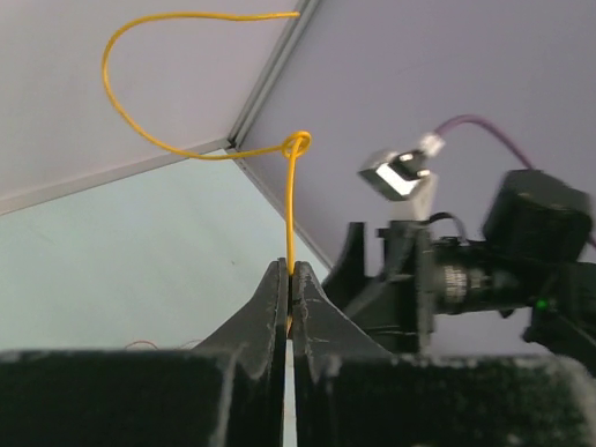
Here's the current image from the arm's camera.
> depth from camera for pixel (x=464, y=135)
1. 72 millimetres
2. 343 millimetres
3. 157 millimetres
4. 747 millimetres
4
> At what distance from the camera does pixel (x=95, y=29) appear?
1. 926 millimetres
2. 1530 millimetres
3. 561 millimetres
3
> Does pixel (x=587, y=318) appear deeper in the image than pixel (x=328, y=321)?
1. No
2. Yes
2
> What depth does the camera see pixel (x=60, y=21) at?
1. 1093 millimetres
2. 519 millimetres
2
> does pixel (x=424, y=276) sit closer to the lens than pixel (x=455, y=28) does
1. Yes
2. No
1
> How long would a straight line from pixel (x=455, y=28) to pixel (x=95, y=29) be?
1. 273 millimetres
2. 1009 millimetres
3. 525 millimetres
3
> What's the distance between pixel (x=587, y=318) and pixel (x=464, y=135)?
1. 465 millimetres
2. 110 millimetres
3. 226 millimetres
1
